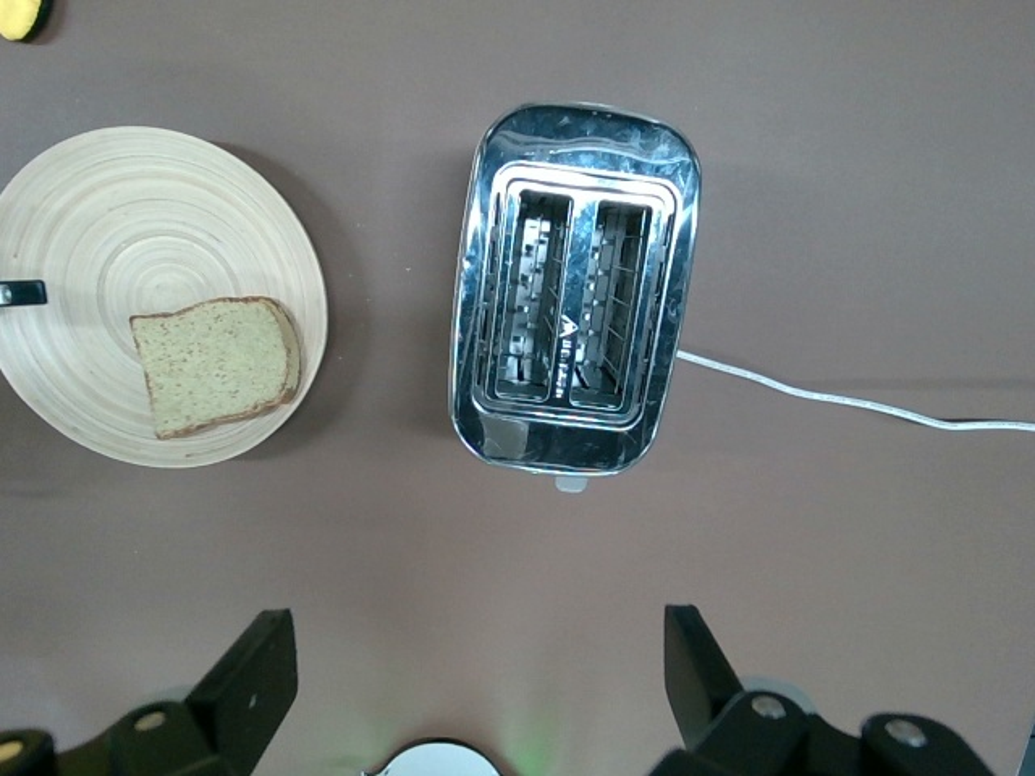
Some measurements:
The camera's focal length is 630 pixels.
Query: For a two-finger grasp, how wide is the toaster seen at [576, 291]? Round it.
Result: Somewhere near 6 inches.
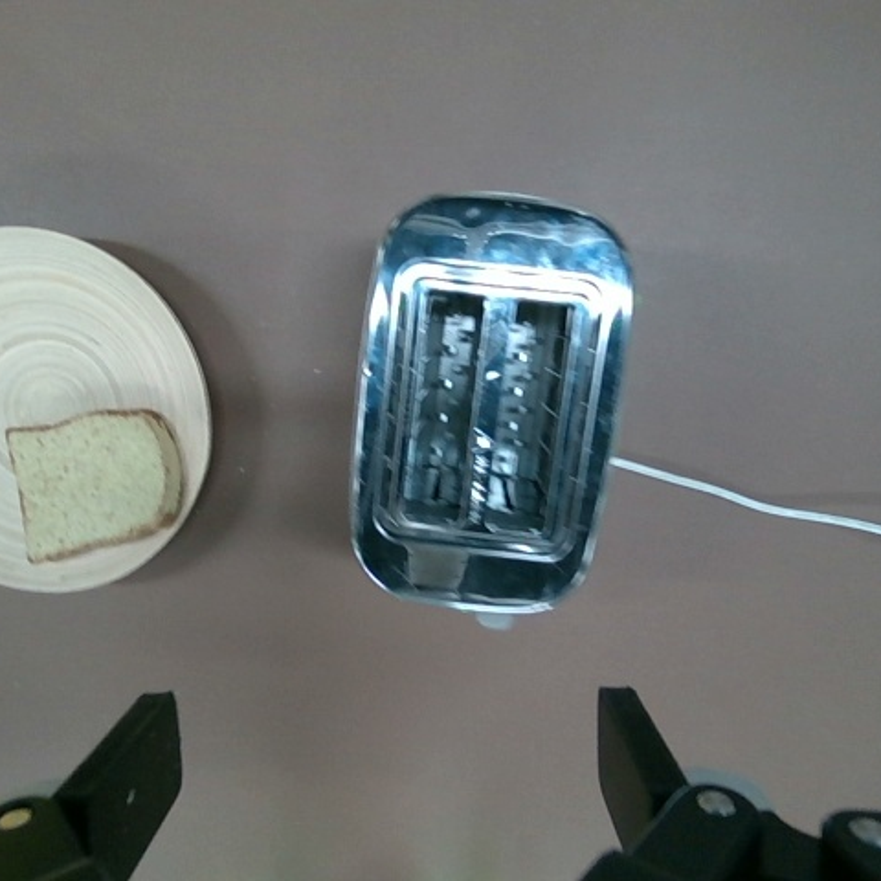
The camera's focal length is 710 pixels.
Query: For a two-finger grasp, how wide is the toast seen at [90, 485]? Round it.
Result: Somewhere near 6 inches.
